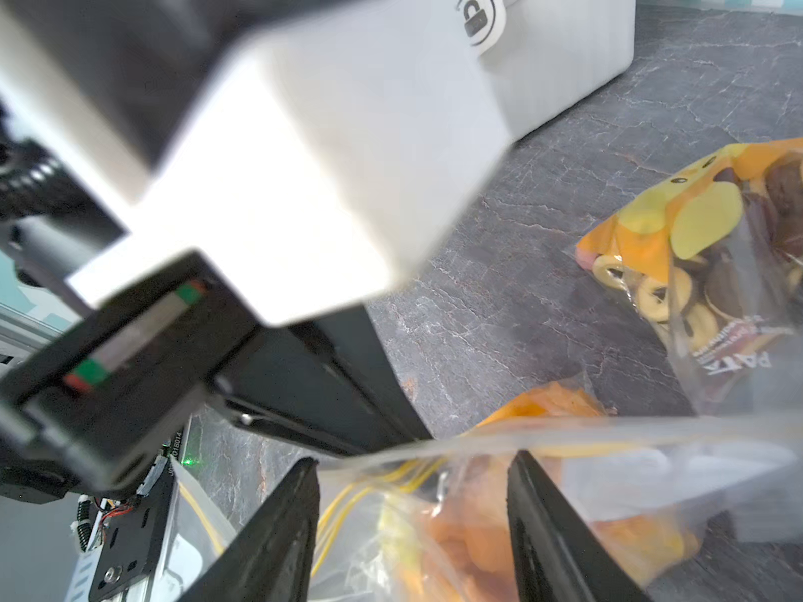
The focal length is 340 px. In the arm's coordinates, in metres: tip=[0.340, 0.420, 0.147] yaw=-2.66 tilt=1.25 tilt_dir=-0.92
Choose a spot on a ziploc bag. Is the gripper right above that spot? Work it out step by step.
Ziploc bag: pixel (749, 256)
Going straight down, the gripper lands at: (519, 555)
Offset right in the picture ≈ 0.138 m
Offset up in the picture ≈ 0.088 m
Picture right, in the arm's axes = (cos(yaw), sin(yaw)) = (cos(-2.66), sin(-2.66)) = (-0.886, -0.463)
Picture up, in the arm's axes = (-sin(yaw), cos(yaw)) = (0.463, -0.886)
Move = offset right × picture right + offset up × picture up = 0.138 × (-0.886, -0.463) + 0.088 × (0.463, -0.886) = (-0.082, -0.142) m
Target = tip + move = (0.340, 0.420) + (-0.082, -0.142) = (0.258, 0.278) m
Distance to move = √((-0.082)² + (-0.142)²) = 0.164 m
Lined up (within 0.02 m)? 0.164 ≥ 0.02, so no
